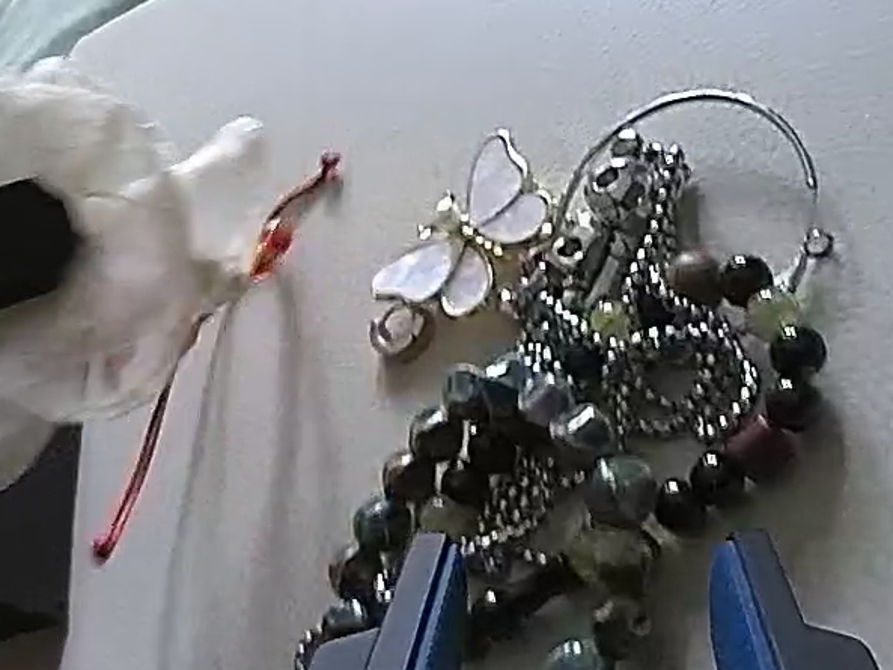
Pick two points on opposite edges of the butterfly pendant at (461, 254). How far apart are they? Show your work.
Physical span: about 4.5 cm
Edges: (381, 354), (529, 171)
Span in the image = sqrt((529 - 381)^2 + (354 - 171)^2) = 235 px
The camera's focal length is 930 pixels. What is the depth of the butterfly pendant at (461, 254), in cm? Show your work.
Depth = focal length * physical span / span in the image = 930 * 4.5 / 235 = 17.8 cm
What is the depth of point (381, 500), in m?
0.148
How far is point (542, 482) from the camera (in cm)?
14.1
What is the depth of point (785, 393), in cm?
12.6
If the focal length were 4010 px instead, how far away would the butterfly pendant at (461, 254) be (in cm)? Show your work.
Depth = focal length * physical span / span in the image = 4010 * 4.5 / 235 = 76.8 cm
